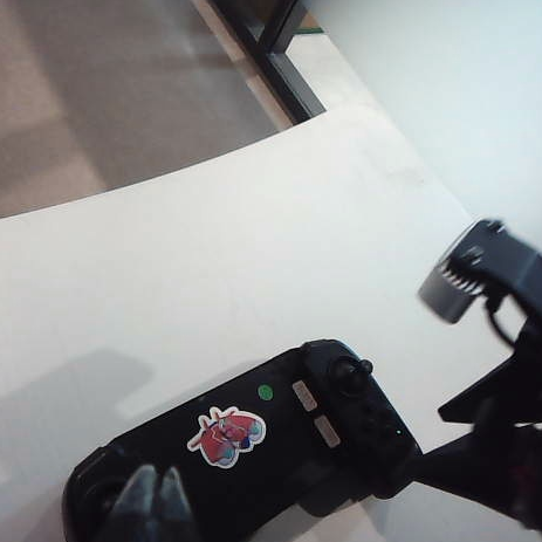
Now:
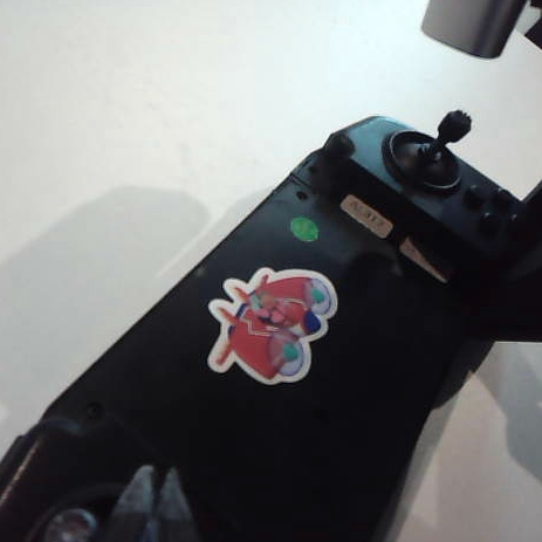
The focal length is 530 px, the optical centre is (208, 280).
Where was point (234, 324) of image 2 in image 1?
[207, 430]
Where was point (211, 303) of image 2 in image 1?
[200, 416]
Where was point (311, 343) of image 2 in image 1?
[240, 453]
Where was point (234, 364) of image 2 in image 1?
[198, 450]
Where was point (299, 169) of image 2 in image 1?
[279, 356]
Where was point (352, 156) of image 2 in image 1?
[306, 361]
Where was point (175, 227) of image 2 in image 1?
[205, 365]
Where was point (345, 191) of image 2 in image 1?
[299, 378]
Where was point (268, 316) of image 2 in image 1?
[225, 432]
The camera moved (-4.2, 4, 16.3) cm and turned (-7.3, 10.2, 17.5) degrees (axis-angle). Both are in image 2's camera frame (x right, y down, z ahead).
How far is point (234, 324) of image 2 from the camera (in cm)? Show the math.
Match in image 1: (207, 430)
Lens distortion: small
Without the rotation = (207, 430) rotated by (7.3, -10.2, -17.5) degrees = (149, 369)
Parallax in x = 149 − 234 = -85 px
Pixels from centre = 149 − 208 = -59 px
Depth = (focal length × move right − pixels from centre × move ahead) / parallax = (530 × (-4.2) − (-59) × 16.3) / (-85) = (-2226 − (-961.7)) / (-85) = -1264.3 / (-85) = 14.9 cm
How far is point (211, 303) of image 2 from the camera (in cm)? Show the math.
Match in image 1: (200, 416)
Lens distortion: small
Without the rotation = (200, 416) rotated by (7.3, -10.2, -17.5) degrees = (138, 358)
Parallax in x = 138 − 211 = -73 px
Pixels from centre = 138 − 208 = -70 px
Depth = (focal length × move right − pixels from centre × move ahead) / parallax = (530 × (-4.2) − (-70) × 16.3) / (-73) = (-2226 − (-1141)) / (-73) = -1085 / (-73) = 14.9 cm
